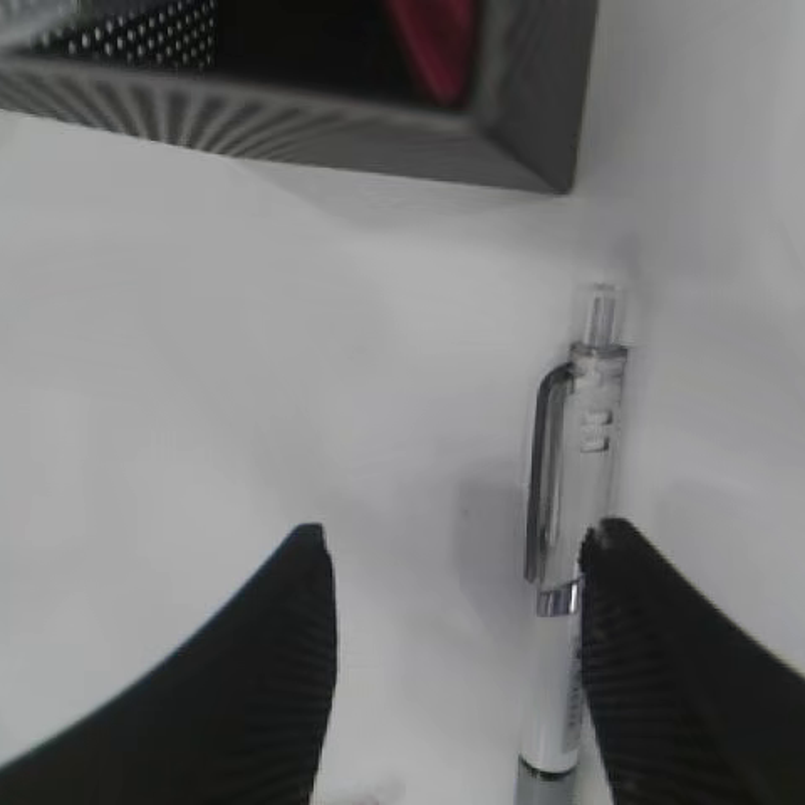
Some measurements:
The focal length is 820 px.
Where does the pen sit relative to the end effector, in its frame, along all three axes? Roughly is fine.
Right by 24 mm, up by 2 mm and forward by 36 mm.
